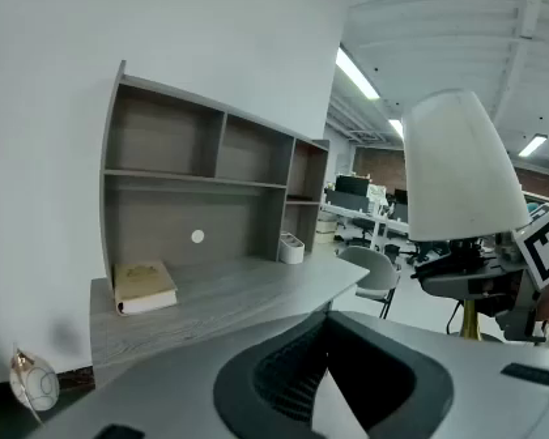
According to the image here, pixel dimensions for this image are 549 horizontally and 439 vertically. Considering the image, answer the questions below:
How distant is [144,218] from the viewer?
2.050ft

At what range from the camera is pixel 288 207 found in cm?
106.3

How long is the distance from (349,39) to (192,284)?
9.658ft

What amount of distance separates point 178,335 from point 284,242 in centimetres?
58.3

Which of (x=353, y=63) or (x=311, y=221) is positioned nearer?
(x=311, y=221)

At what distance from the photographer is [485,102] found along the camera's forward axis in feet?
5.627

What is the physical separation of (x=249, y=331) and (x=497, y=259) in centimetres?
29.1

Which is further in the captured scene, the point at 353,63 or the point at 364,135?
the point at 364,135

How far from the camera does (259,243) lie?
3.232 feet

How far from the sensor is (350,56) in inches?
66.00

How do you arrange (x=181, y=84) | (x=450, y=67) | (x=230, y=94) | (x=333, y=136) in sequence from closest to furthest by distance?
(x=181, y=84), (x=230, y=94), (x=450, y=67), (x=333, y=136)

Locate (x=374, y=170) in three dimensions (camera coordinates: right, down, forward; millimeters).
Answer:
(2457, -1255, 4409)

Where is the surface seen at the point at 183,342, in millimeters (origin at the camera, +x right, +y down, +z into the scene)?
(-217, 276, 405)

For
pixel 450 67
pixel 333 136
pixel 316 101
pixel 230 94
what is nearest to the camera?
pixel 230 94

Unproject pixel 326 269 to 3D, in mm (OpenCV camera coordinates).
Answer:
(235, 238, 881)

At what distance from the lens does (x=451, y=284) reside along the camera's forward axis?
0.167 m

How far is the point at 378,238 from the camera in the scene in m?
3.180

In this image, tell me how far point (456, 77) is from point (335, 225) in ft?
10.611

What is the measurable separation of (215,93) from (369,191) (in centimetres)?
304.3

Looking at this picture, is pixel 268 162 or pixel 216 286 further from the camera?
pixel 268 162

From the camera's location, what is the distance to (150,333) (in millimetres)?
407

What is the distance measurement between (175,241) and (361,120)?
179.41 inches

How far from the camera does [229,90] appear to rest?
68.5cm
